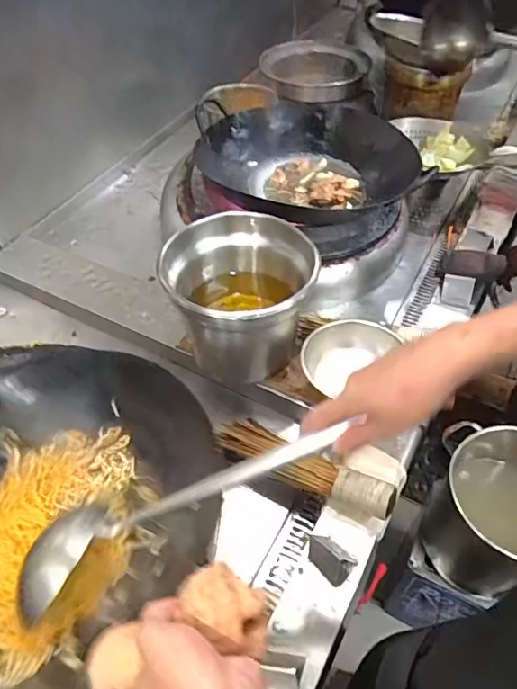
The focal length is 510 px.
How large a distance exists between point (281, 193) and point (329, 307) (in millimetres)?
263

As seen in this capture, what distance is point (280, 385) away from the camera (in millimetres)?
845

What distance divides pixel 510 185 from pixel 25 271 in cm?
105.4

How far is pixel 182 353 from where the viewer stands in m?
0.91

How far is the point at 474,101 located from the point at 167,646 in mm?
1645

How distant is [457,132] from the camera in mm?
1279

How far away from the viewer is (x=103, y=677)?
39.6cm

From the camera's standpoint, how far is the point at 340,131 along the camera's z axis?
110.3cm

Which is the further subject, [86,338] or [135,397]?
[86,338]

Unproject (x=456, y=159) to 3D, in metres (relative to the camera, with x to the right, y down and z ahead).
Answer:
(0.478, -0.448, 1.242)

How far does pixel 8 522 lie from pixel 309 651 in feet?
1.28

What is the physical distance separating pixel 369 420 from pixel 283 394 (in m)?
0.41

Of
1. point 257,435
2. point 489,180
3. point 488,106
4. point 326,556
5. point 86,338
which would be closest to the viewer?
point 326,556

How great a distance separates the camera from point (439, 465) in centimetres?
150.4

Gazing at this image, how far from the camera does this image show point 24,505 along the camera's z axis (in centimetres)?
63.4

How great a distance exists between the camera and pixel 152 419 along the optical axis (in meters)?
0.67

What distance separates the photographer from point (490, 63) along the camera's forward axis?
1.63 metres

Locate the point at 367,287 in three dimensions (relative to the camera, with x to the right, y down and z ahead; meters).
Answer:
(0.220, -0.116, 1.042)

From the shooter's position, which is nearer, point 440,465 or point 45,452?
point 45,452

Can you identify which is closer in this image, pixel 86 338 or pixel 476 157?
pixel 86 338

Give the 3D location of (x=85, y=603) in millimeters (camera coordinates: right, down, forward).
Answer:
(-182, 273, 540)

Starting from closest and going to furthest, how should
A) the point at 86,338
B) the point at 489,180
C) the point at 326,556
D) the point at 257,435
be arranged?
the point at 326,556 < the point at 257,435 < the point at 86,338 < the point at 489,180

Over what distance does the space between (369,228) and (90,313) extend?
57.4 centimetres
